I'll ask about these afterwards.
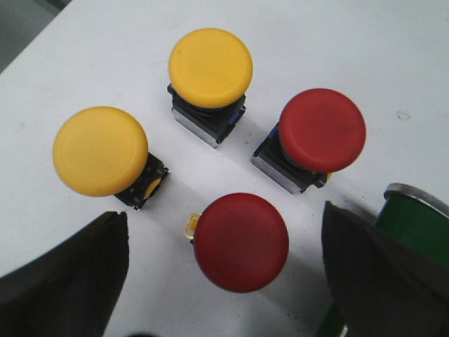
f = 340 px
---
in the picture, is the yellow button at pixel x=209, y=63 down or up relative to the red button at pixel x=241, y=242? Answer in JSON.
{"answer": "up"}
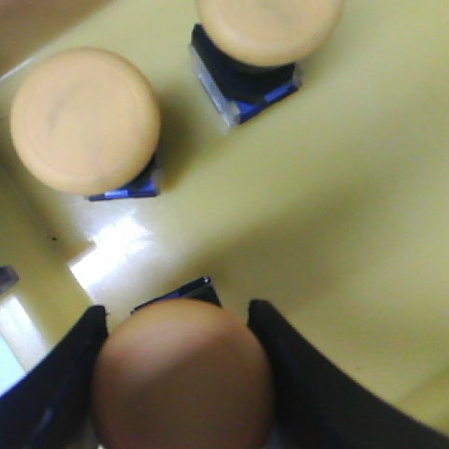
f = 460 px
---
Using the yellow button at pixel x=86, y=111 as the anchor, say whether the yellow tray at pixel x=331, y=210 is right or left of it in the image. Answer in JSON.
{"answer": "right"}
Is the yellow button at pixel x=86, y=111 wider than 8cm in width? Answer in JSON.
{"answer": false}
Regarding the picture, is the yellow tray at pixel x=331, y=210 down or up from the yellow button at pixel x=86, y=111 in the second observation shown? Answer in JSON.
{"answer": "down"}
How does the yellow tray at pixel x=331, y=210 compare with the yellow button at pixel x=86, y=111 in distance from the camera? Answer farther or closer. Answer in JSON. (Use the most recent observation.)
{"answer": "farther"}
